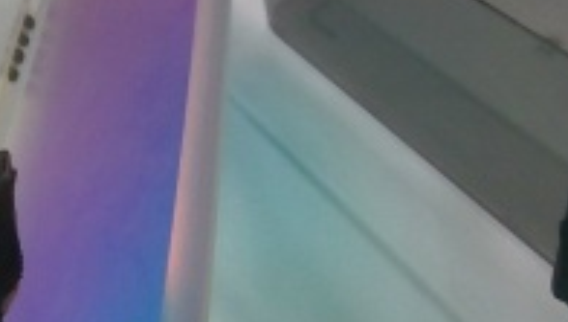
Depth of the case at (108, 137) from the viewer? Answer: 135 mm.
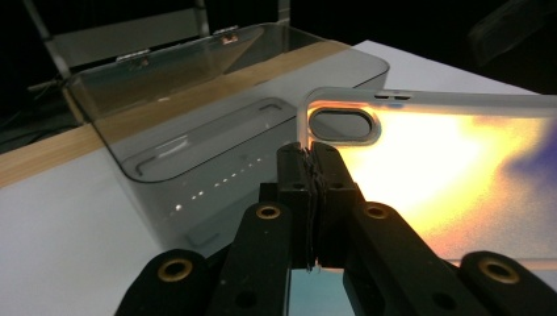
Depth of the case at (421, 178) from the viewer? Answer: 104 mm.
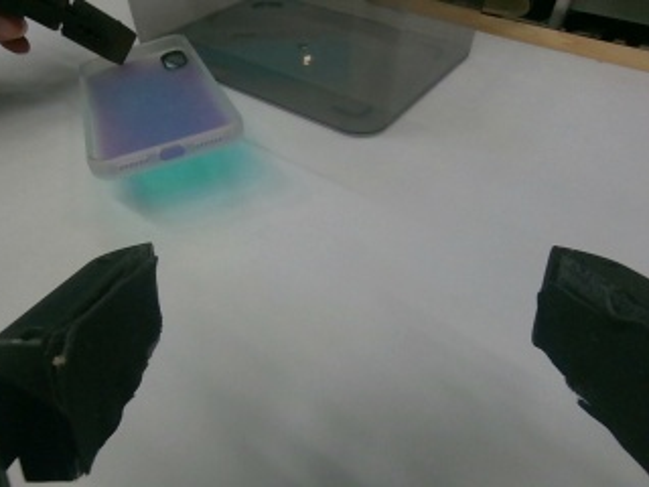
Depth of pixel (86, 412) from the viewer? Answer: 62 mm.
